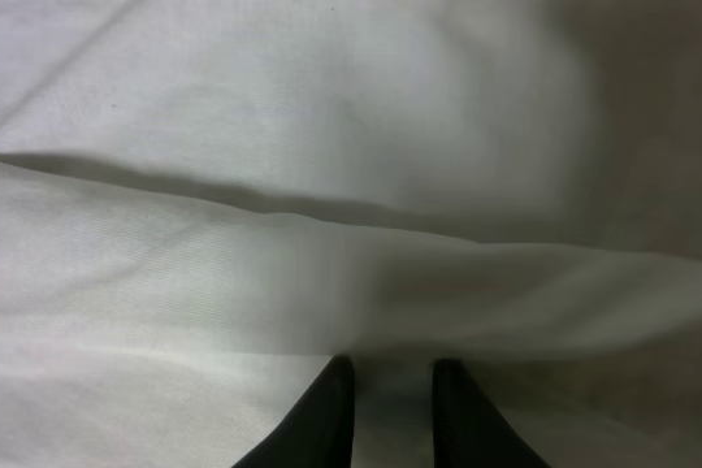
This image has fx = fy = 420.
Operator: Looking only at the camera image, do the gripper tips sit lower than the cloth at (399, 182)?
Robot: Yes.
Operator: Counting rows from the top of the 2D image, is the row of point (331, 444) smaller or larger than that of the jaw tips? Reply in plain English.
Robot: The row number is larger for point (331, 444).
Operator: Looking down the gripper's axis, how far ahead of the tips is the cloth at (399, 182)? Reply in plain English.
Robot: Along where the gripper points, the separation between its tips and the cloth at (399, 182) is 24 millimeters.
